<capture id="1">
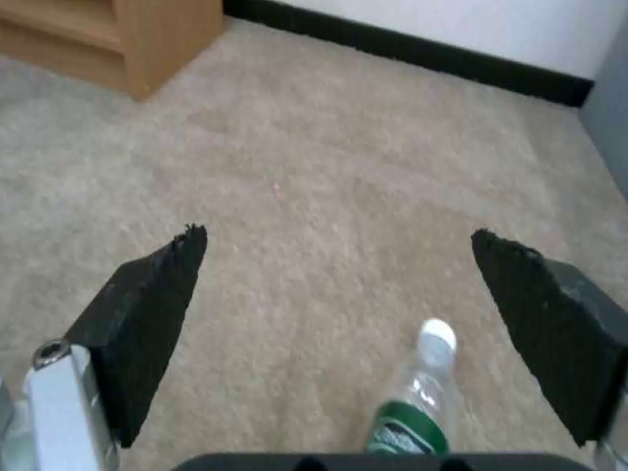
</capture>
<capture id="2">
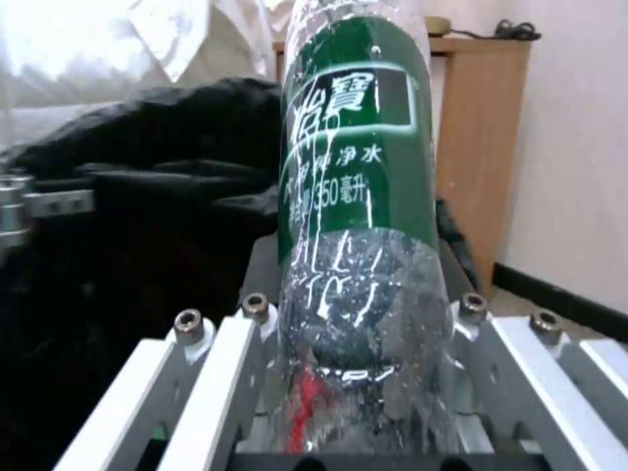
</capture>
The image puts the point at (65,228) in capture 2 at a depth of eighteen centimetres.
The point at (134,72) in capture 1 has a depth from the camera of fifty-four centimetres.
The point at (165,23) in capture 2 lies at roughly fifty-one centimetres from the camera.
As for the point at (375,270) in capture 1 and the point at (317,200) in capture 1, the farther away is the point at (317,200) in capture 1.
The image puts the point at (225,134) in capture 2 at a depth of twenty-one centimetres.
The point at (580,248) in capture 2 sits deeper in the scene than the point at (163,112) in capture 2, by fifty-two centimetres.
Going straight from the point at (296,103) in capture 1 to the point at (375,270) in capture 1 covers thirty-three centimetres.
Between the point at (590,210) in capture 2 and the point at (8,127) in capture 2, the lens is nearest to the point at (8,127) in capture 2.
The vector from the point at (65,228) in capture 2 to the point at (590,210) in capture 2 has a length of eighty-seven centimetres.
